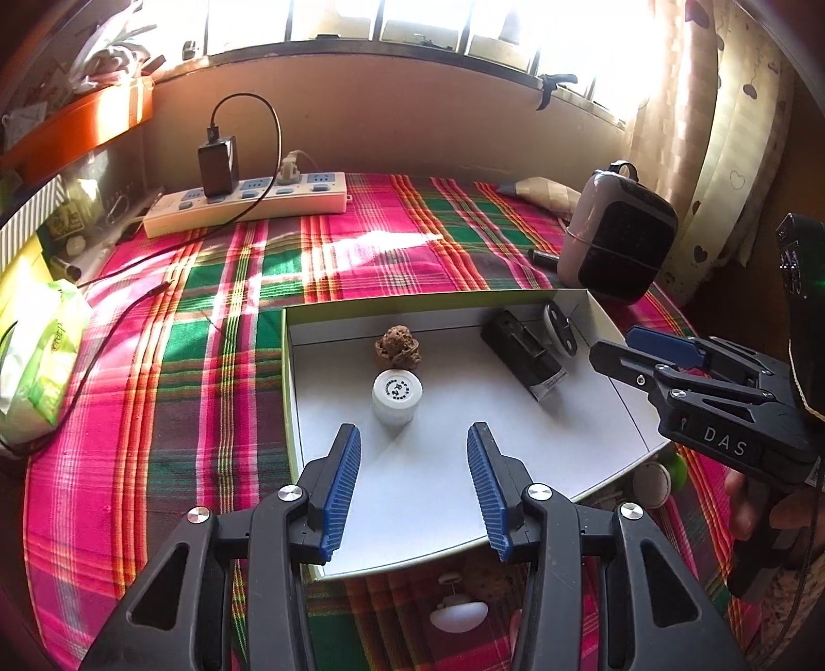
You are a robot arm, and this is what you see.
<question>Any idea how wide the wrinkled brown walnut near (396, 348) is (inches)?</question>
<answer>1.0</answer>
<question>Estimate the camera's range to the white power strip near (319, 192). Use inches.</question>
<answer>12.0</answer>
